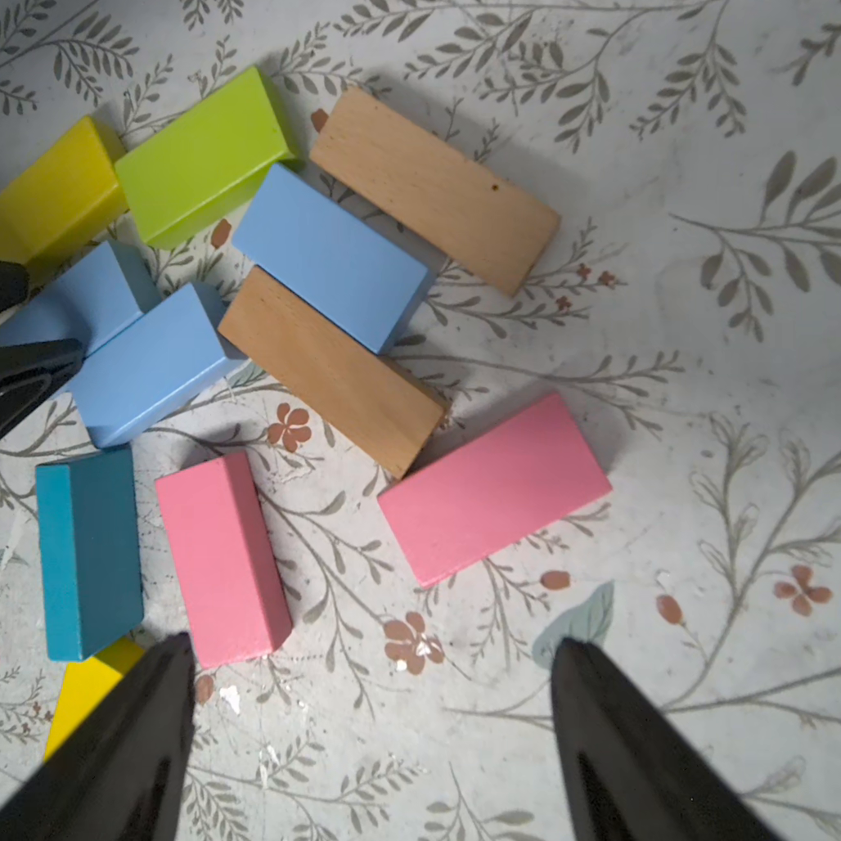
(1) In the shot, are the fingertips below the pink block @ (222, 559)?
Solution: Yes
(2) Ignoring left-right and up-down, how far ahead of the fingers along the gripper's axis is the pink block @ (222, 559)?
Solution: 7.0cm
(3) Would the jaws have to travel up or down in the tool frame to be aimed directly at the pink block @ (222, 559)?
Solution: Down
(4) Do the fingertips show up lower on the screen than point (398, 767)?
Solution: No
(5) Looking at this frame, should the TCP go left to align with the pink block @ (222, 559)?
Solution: Yes
